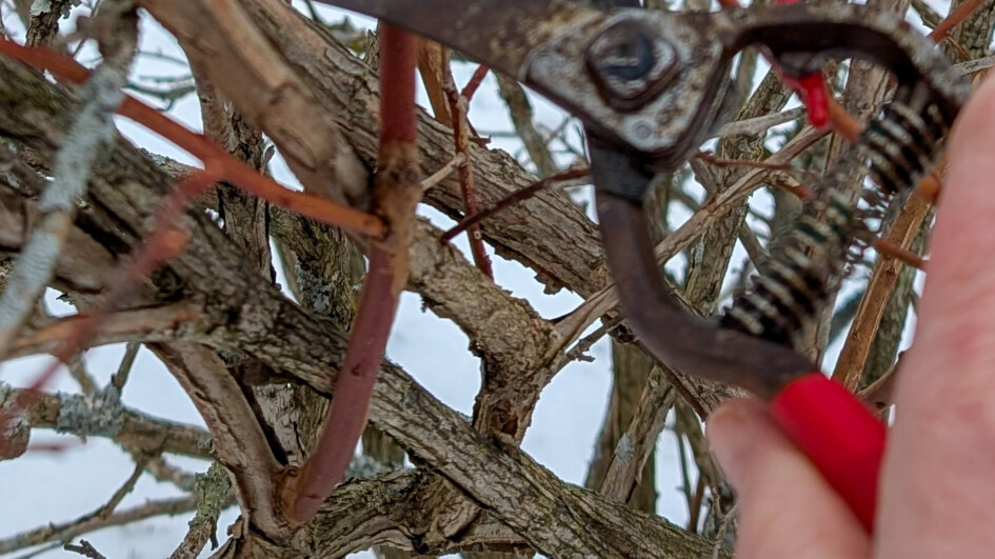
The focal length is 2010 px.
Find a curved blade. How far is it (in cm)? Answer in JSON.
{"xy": [464, 7], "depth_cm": 36.8}
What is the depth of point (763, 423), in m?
0.336
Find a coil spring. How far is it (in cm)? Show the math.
Position in the image: (838, 225)
Endpoints: (753, 335), (933, 100)
Apparent span = √((933 - 753)² + (335 - 100)²) = 296 px
Real span ≈ 5.3 cm
Distance = focal length × real span / apparent span = 2010 × 5.3 / 296 = 36.0 cm
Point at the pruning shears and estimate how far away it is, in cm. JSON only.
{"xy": [668, 121], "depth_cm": 37.2}
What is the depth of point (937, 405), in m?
0.303
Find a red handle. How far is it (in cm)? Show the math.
Position in the image: (836, 439)
Endpoints: (798, 379), (876, 515)
Apparent span = √((876 - 798)² + (515 - 379)²) = 157 px
Real span ≈ 2.6 cm
Distance = focal length × real span / apparent span = 2010 × 2.6 / 157 = 33.3 cm
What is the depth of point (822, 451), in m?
0.328
